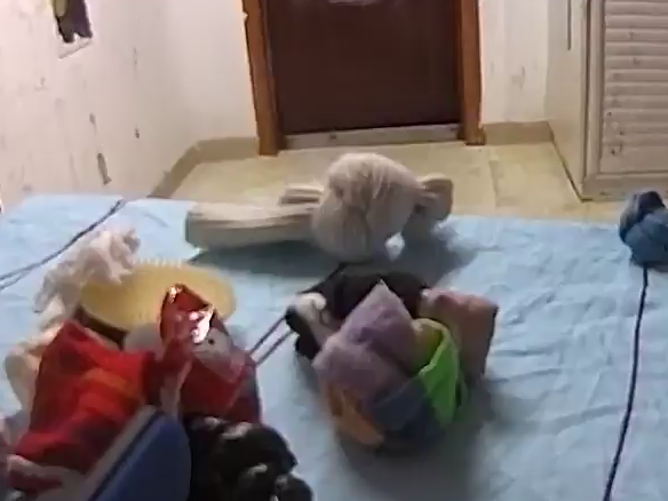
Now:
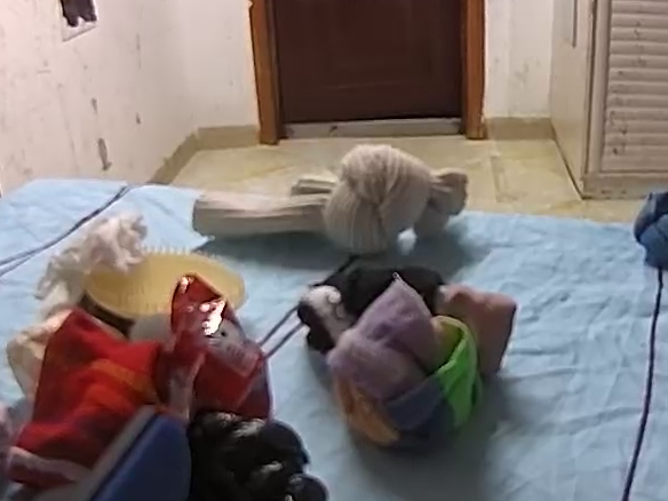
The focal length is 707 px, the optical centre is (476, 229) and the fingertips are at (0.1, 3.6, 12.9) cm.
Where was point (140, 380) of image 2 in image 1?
[131, 387]
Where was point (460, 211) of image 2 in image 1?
[447, 216]
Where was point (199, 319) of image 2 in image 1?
[188, 328]
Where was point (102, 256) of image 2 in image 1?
[95, 269]
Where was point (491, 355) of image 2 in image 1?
[474, 356]
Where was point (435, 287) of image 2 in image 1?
[418, 291]
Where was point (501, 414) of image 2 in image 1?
[486, 414]
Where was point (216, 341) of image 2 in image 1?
[204, 348]
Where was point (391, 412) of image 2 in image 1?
[376, 414]
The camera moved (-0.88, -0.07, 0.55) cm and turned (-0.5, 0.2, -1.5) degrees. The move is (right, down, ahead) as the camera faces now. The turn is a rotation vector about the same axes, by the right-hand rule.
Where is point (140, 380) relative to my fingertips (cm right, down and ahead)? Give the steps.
Same point in image 1: (131, 387)
Lens distortion: too large to triangulate
Depth by eye ≈ 21.3 cm
Right of the camera ≈ -11.2 cm
Down from the camera ≈ 5.0 cm
From the fingertips = (right, down, depth) - fingertips = (-11.2, 5.0, 21.3) - (0.1, 3.6, 12.9) = (-11.3, 1.4, 8.4) cm
Is that point where the fingertips would close? no
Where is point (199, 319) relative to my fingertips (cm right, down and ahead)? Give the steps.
Same point in image 1: (188, 328)
Lens distortion: too large to triangulate
Depth by eye ≈ 22.8 cm
Right of the camera ≈ -9.5 cm
Down from the camera ≈ 3.1 cm
From the fingertips = (right, down, depth) - fingertips = (-9.5, 3.1, 22.8) - (0.1, 3.6, 12.9) = (-9.6, -0.5, 9.9) cm
Is that point where the fingertips would close? no
